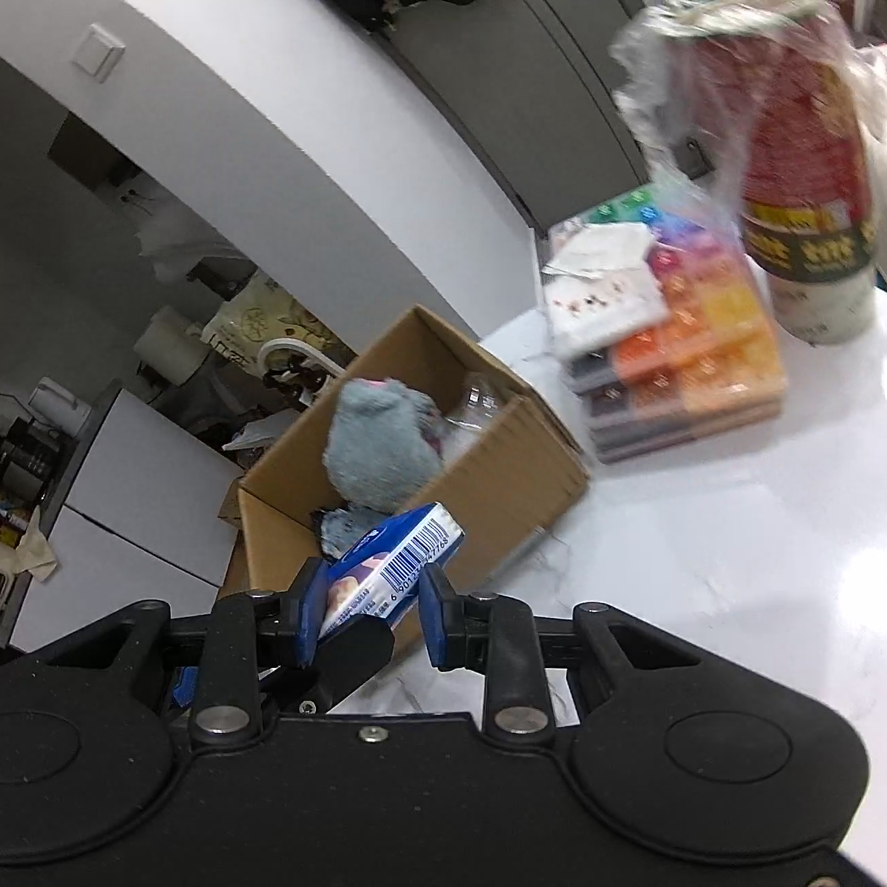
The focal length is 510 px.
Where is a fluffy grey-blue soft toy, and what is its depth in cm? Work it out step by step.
Position in the image: (379, 460)
Opposite edges: (370, 507), (403, 383)
Size in the image = sqrt((403 - 370)^2 + (507 - 383)^2) = 128 px
Real size: about 8.7 cm
Distance = focal length * real size / size in the image = 510 * 8.7 / 128 = 34.7 cm
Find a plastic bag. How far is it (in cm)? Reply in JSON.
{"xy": [747, 115], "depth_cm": 13.5}
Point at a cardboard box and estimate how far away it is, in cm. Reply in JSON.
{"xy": [523, 475], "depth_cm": 26.3}
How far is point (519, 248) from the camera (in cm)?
150.4
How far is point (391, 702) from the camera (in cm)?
31.2
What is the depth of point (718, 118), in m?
0.149
